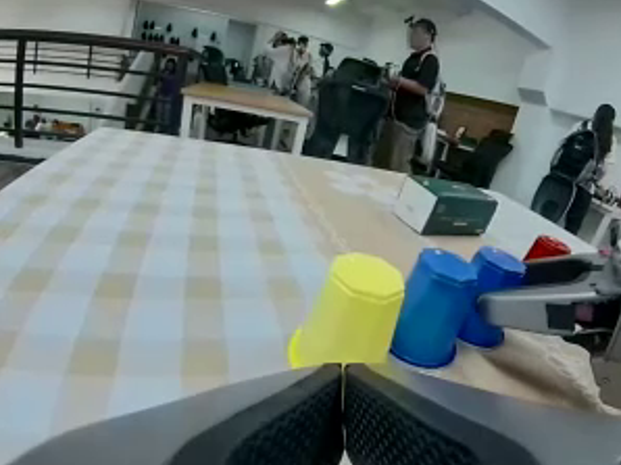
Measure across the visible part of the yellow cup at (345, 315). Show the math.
Physical span ~ 4.7 cm
Edge pixels: (316, 306), (392, 329)
Apparent span = sqrt((392 - 316)**2 + (329 - 306)**2) = 79 px
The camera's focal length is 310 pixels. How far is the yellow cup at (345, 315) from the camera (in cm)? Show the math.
Depth = focal length * physical span / apparent span = 310 * 4.7 / 79 = 18.4 cm
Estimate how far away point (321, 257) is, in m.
0.345
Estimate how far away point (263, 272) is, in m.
0.290
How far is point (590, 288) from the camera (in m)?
0.185
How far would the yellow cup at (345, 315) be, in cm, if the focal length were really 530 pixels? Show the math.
Depth = focal length * physical span / apparent span = 530 * 4.7 / 79 = 31.5 cm
